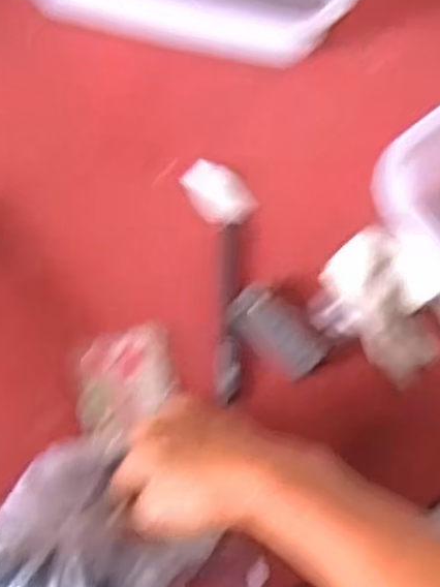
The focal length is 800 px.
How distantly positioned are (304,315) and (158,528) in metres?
0.238

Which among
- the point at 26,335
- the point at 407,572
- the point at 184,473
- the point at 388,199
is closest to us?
the point at 407,572

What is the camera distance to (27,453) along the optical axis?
0.543 m

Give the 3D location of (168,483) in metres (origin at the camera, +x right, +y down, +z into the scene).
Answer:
(-0.026, 0.100, 0.421)

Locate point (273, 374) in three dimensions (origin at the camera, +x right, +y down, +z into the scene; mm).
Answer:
(40, 60, 588)

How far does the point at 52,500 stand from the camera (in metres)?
0.516

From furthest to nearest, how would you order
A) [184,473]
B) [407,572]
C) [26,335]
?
[26,335] > [184,473] > [407,572]

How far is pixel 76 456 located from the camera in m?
0.531

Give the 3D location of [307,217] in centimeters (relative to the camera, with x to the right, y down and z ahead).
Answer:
(7.1, -6.0, 64.4)

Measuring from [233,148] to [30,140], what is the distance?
168mm

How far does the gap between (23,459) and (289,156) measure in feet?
1.033

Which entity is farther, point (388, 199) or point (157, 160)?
point (157, 160)

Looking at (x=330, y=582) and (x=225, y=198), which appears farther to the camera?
(x=225, y=198)

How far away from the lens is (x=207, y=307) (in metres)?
0.617

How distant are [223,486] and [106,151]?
1.193 ft

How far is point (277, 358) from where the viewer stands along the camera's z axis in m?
0.590

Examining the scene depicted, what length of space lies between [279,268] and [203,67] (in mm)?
191

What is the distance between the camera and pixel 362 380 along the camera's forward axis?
0.587 m

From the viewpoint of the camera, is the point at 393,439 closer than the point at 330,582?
No

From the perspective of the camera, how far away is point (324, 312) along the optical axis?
599 millimetres

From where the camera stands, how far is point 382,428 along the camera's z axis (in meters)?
0.586

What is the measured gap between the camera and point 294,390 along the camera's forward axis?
23.09 inches

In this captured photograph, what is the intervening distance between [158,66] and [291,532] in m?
0.452
